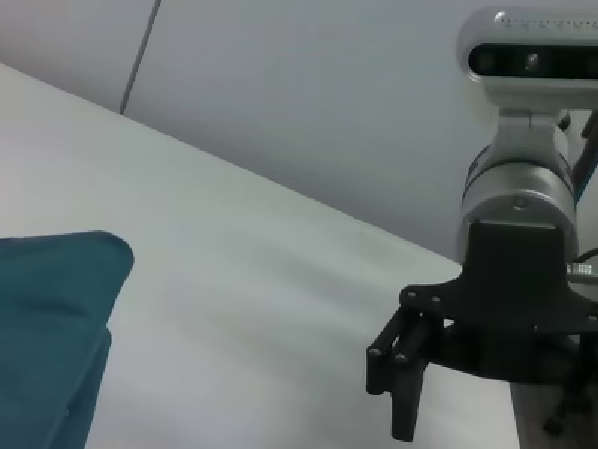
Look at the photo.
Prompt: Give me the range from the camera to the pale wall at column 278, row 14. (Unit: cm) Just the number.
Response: 85.3

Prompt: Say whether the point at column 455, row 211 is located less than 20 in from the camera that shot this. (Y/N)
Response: N

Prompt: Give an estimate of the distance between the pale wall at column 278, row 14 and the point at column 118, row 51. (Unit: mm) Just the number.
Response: 162

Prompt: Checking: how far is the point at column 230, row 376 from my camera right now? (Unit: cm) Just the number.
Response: 46.9

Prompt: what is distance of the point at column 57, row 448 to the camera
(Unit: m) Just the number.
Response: 0.345

